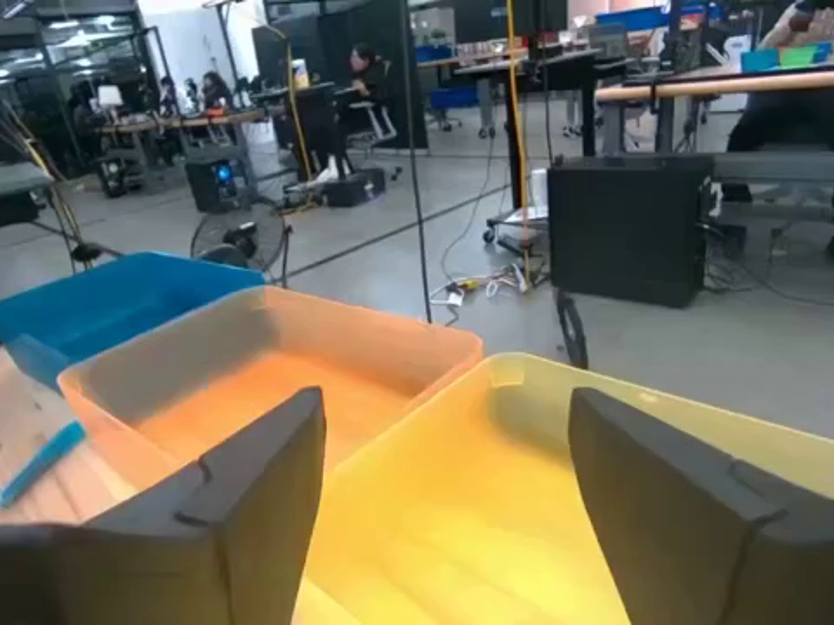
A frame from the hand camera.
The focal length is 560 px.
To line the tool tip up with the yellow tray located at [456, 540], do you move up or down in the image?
down
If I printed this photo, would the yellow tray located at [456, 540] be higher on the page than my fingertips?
no
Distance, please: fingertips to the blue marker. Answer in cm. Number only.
43.1
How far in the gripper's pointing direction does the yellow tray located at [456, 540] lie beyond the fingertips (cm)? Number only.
14.1
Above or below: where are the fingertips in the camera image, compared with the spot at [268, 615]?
above
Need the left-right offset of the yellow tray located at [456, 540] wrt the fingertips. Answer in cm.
right: 2.0
